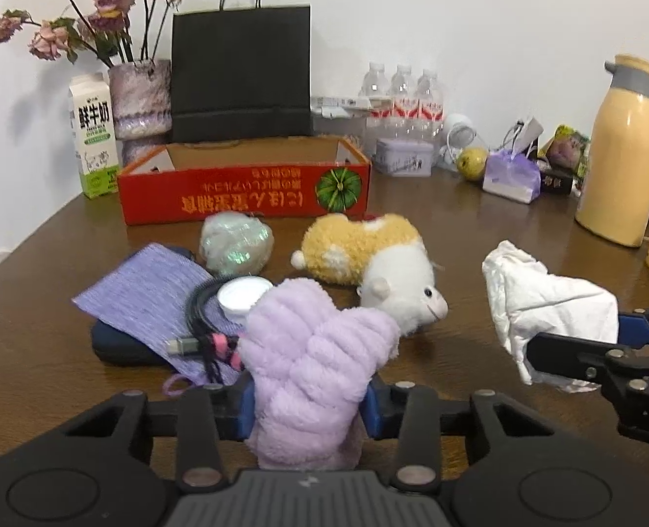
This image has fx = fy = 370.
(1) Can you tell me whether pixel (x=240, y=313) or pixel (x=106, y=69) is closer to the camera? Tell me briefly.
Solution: Between pixel (x=240, y=313) and pixel (x=106, y=69), the one more in the foreground is pixel (x=240, y=313).
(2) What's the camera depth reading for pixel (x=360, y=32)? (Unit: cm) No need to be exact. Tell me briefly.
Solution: From where the picture was taken, pixel (x=360, y=32) is about 67 centimeters away.
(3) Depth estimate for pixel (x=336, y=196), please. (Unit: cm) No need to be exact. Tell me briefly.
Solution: Along the camera's viewing axis, pixel (x=336, y=196) is 46 centimeters out.
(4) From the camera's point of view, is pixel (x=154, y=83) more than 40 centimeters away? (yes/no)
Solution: yes
